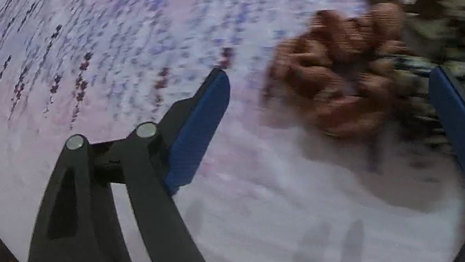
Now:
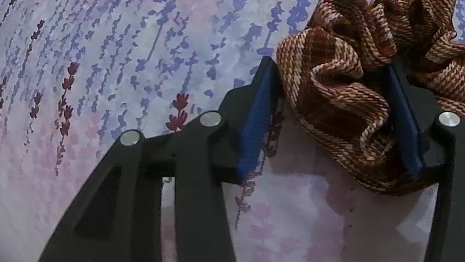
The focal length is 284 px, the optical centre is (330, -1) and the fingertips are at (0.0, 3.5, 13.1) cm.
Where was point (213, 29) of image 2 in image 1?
[187, 28]
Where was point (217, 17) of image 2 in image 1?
[190, 20]
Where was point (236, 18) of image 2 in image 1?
[202, 20]
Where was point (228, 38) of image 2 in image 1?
[196, 33]
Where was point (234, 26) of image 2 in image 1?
[200, 26]
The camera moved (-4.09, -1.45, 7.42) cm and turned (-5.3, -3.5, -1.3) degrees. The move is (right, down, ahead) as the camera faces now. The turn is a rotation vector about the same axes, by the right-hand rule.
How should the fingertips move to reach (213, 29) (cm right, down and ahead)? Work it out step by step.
Same point in image 1: (187, 28)
Lens distortion: large, but it mostly cancels out here
Corrected for the turn = (187, 28) rotated by (5.3, 3.5, 1.3) degrees = (208, -2)
Shift in y = -2 - 29 = -31 px
Pixels from centre = -2 - (-1) = -1 px
Depth = (focal length * move down - pixels from centre * move ahead) / shift = (284 * (-1.45) - (-1) * 7.42) / (-31) = (-411.8 - (-7.42)) / (-31) = -404.38 / (-31) = 13.0 cm
Right of the camera ~ -5.8 cm
Down from the camera ~ 1.5 cm
From the fingertips = (right, down, depth) - fingertips = (-5.8, 1.5, 13.0) - (0.0, 3.5, 13.1) = (-5.8, -2.0, -0.1) cm
If I closed now, would that point be between the fingertips? no
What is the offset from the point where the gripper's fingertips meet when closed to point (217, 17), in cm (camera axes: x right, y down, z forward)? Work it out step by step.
Same point in image 1: (190, 20)
Lens distortion: large, but it mostly cancels out here
Corrected for the turn = (190, 20) rotated by (5.3, 3.5, 1.3) degrees = (211, -9)
Shift in y = -9 - 17 = -26 px
Pixels from centre = -9 - (-1) = -8 px
Depth = (focal length * move down - pixels from centre * move ahead) / shift = (284 * (-1.45) - (-8) * 7.42) / (-26) = (-411.8 - (-59.36)) / (-26) = -352.44 / (-26) = 13.6 cm
Right of the camera ~ -5.7 cm
Down from the camera ~ 0.9 cm
From the fingertips = (right, down, depth) - fingertips = (-5.7, 0.9, 13.6) - (0.0, 3.5, 13.1) = (-5.7, -2.6, 0.5) cm
If I closed now, would that point be between the fingertips? no
